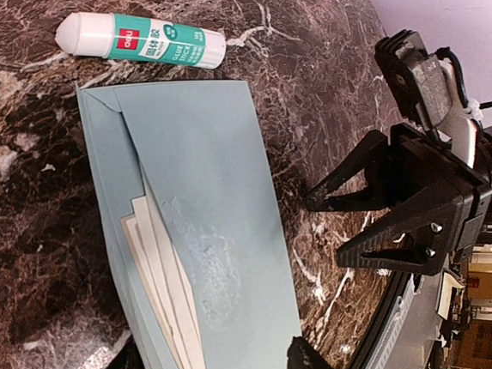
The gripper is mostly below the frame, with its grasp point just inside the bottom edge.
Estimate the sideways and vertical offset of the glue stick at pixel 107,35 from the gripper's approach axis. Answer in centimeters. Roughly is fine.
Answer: 5 centimeters left / 11 centimeters up
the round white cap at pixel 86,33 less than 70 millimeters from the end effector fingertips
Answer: nope
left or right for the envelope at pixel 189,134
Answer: left
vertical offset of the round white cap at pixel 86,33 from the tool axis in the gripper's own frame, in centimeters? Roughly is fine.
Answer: 11 centimeters up
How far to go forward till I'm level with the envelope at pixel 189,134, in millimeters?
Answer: 98 millimeters
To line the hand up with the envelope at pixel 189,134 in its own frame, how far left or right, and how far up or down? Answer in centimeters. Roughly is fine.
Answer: 1 centimeter left / 5 centimeters up
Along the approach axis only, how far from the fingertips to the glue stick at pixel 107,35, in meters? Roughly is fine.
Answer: 0.07 meters
